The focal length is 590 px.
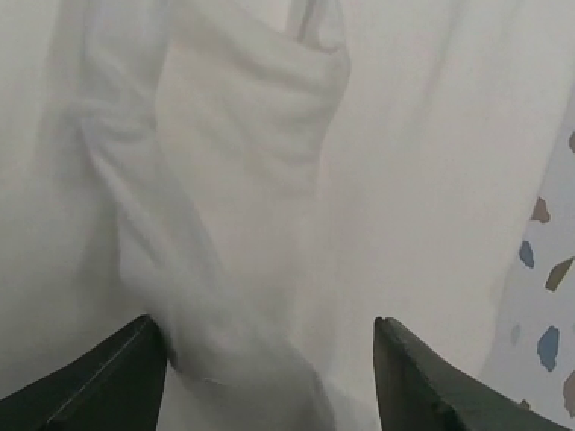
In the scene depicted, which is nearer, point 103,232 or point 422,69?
point 103,232

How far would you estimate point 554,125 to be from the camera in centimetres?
22.0

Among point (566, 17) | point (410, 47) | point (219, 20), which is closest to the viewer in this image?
point (219, 20)

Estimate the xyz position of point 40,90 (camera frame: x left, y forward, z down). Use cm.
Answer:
(6.3, 15.2, -3.2)

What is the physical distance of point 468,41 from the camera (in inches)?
8.10

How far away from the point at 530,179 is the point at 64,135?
16.3 centimetres

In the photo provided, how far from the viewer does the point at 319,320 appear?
19.0 cm

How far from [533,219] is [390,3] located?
0.10 meters

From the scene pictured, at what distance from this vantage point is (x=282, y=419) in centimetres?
16.9

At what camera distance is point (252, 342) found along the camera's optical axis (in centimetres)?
15.4

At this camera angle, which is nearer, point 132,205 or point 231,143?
point 132,205

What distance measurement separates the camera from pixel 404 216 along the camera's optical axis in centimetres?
20.0

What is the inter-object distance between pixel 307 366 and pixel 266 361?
2.5 centimetres

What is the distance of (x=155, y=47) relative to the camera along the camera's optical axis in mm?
153

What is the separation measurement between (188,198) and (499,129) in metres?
0.12

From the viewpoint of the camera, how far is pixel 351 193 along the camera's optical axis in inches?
7.53

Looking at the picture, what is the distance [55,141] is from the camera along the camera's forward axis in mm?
152

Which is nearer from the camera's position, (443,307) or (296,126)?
(296,126)

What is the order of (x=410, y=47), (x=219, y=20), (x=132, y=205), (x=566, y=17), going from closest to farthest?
(x=132, y=205), (x=219, y=20), (x=410, y=47), (x=566, y=17)

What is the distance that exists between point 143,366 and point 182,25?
9.4 cm

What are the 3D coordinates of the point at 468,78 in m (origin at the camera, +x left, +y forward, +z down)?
(-0.063, 0.207, -0.048)

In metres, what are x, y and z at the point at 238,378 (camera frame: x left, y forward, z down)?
(0.013, 0.155, 0.043)

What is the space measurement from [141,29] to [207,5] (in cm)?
2.5
